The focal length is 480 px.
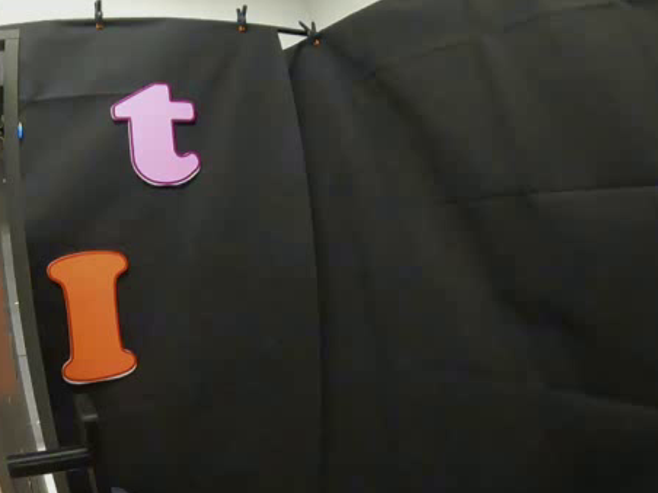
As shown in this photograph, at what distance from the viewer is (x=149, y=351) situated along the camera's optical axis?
964 mm

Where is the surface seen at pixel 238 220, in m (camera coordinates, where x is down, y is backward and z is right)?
(-0.073, -1.115, -0.210)

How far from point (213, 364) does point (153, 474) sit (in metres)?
0.340

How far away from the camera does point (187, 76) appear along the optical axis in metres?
1.093

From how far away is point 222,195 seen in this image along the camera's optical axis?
1.103 m

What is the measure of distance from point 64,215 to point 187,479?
2.525 ft

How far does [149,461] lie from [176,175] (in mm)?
774

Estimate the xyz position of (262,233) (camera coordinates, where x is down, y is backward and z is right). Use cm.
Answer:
(-3.7, -114.2, -15.6)

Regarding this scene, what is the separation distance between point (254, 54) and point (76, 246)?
2.462 ft

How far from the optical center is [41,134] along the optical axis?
0.892 meters

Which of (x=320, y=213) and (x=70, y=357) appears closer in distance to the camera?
(x=70, y=357)

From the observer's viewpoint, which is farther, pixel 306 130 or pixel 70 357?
pixel 306 130

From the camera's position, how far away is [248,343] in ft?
3.577

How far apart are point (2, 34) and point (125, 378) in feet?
2.723

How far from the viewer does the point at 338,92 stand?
119.3 centimetres

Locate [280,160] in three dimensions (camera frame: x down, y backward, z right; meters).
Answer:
(-0.251, -1.198, -0.112)

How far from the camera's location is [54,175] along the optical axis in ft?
2.952

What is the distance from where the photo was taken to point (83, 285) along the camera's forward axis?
2.958ft

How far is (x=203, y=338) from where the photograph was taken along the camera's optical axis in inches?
40.74

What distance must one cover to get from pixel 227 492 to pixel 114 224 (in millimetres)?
806

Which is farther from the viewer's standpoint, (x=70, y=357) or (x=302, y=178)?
(x=302, y=178)
